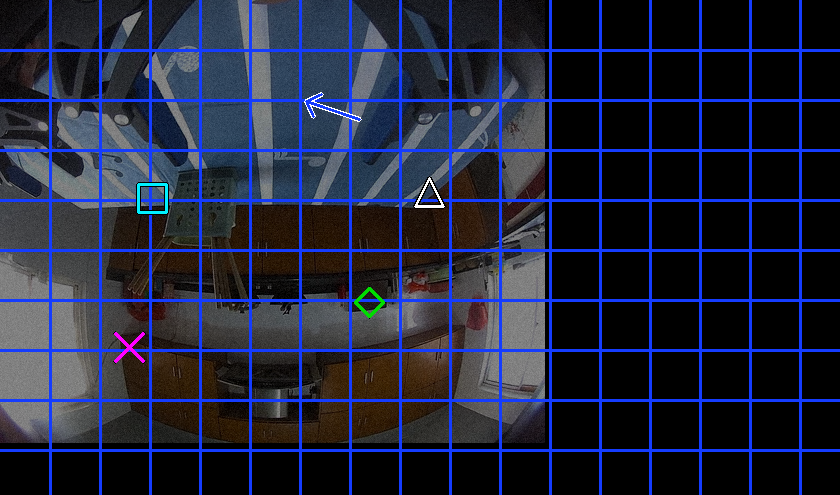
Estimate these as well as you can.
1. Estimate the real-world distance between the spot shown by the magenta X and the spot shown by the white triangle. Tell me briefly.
~258.3cm
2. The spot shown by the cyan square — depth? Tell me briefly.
The depth is 52.7cm.
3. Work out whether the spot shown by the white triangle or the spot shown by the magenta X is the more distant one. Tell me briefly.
The farther one is the spot shown by the magenta X.
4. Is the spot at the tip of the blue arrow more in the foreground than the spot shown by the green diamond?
yes
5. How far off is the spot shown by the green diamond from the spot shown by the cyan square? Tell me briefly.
201.8cm or so.
